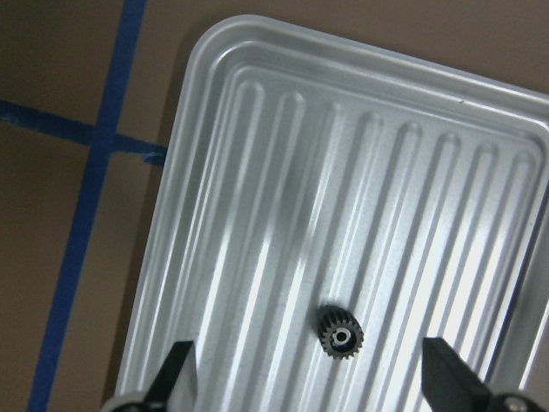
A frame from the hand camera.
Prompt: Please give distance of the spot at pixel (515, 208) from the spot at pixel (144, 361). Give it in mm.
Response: It comes to 202 mm.

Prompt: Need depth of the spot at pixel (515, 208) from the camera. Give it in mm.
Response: Its depth is about 204 mm.

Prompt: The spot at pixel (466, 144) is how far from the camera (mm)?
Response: Somewhere near 199 mm.

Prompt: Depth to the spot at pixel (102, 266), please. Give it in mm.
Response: It's about 200 mm away.

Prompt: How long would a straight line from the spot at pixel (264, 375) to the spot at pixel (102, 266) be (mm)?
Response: Looks like 99 mm.

